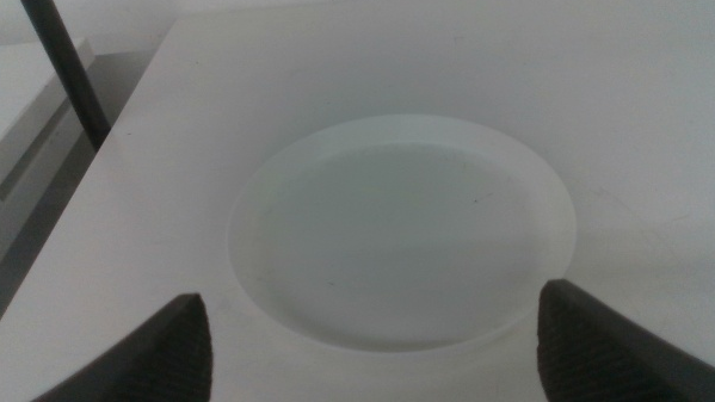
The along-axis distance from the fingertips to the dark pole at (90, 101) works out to 307 mm.
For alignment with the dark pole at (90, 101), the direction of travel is left.
